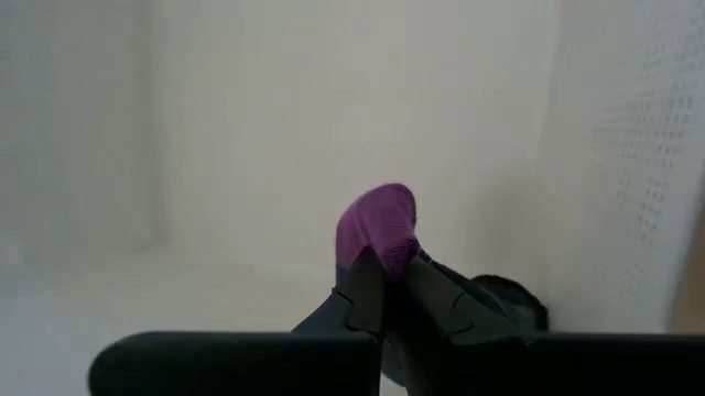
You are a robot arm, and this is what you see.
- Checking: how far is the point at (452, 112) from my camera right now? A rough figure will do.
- 24 cm
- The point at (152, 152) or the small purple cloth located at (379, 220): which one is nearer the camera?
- The small purple cloth located at (379, 220)
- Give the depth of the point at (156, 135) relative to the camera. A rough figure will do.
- 33 cm
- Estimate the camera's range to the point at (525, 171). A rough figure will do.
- 23 cm
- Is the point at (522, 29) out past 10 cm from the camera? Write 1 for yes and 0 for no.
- 1
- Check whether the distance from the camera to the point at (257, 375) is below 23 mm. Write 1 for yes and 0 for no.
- 0
